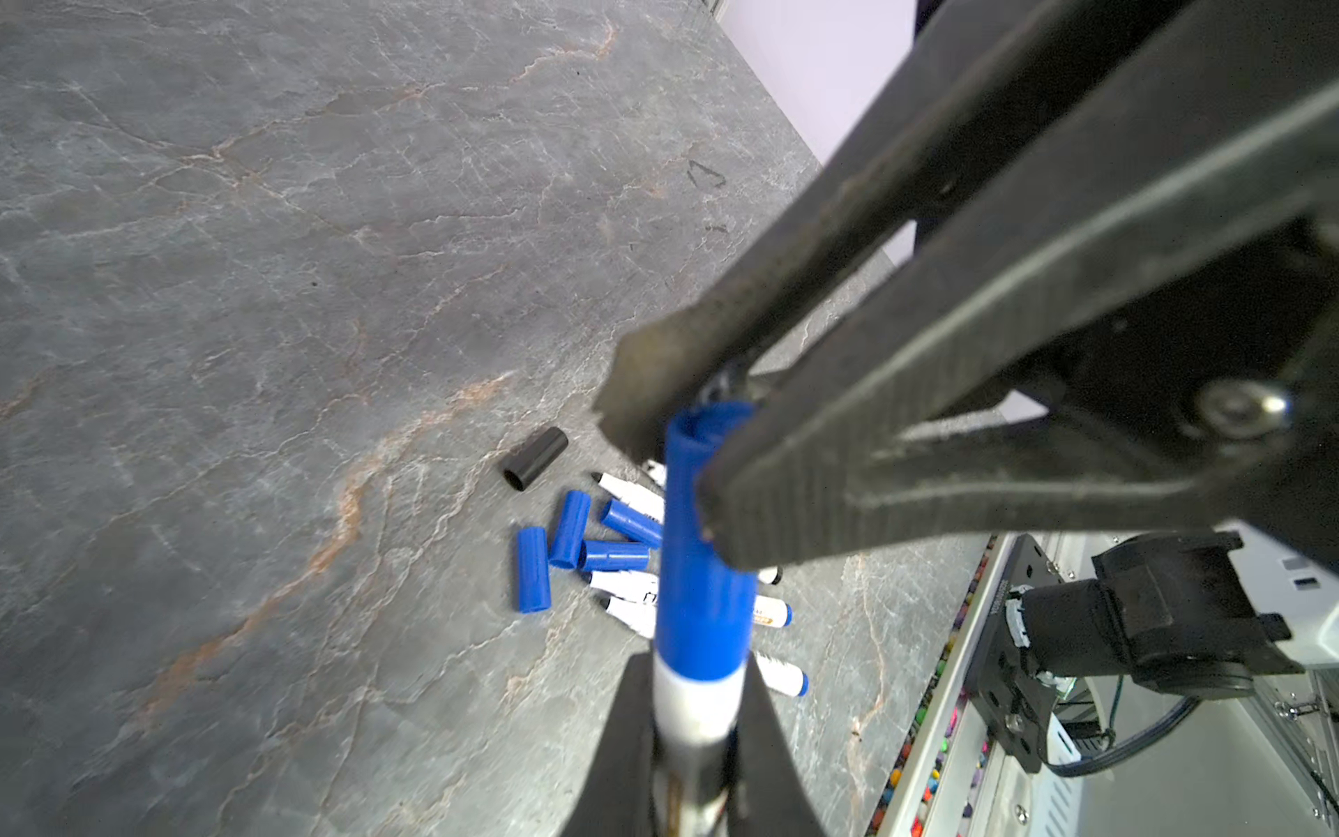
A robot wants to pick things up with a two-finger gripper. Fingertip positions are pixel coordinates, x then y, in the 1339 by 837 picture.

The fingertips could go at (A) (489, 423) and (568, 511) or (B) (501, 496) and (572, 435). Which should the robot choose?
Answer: B

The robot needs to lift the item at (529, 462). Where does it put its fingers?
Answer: [[490, 499], [577, 428]]

